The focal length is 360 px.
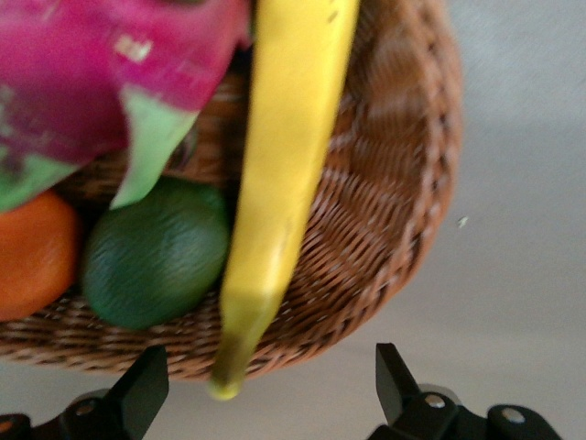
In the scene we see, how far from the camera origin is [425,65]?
131 mm

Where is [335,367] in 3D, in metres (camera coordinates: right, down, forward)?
(0.030, 0.108, 0.261)

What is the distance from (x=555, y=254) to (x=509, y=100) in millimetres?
109

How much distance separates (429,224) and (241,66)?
0.112 meters

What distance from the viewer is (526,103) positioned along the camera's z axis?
20.2 cm

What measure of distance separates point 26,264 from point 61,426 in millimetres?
82

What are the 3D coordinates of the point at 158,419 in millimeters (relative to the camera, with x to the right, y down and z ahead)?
(-107, 155, 275)

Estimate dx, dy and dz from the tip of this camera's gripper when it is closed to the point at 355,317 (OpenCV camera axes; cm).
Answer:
(4.0, -1.4, 0.6)

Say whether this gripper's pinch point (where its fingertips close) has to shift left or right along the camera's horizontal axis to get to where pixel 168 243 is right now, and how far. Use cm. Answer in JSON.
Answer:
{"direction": "left", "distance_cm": 4.3}

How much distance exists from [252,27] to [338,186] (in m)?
0.092

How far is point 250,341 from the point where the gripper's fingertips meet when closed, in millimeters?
11

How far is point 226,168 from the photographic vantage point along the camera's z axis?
18.8 cm

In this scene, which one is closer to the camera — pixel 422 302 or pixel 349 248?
pixel 349 248

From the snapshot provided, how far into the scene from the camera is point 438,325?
0.251 metres

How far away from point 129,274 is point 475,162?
0.652 ft

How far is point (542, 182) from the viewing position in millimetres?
218

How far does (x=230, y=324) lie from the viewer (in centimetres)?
16.6

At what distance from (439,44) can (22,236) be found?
18.3 cm

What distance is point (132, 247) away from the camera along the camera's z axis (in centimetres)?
14.7

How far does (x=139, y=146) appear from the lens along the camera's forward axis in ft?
0.384

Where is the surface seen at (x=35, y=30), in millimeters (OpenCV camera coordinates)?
(-68, -50, 91)

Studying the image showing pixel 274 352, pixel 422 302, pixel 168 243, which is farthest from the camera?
pixel 422 302

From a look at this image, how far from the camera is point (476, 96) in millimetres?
200

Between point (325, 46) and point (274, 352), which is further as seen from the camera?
point (274, 352)

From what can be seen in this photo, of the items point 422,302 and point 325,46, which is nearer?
point 325,46

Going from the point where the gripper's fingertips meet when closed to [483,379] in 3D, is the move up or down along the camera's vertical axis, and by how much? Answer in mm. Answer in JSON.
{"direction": "down", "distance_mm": 61}

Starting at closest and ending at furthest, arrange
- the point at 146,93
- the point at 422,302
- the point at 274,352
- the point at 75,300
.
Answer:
the point at 146,93 < the point at 274,352 < the point at 75,300 < the point at 422,302
